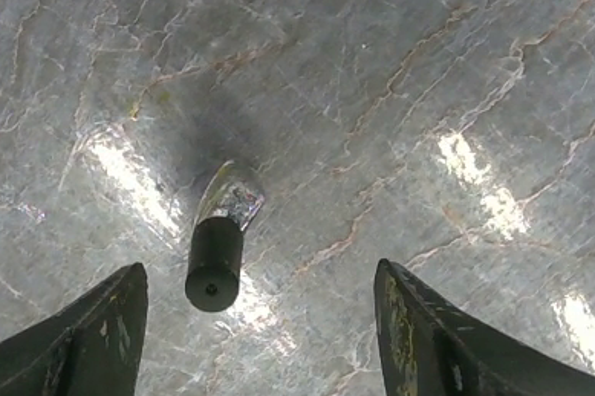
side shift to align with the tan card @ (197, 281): not found
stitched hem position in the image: not in frame
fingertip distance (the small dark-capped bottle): 14 mm
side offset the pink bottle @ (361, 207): not found
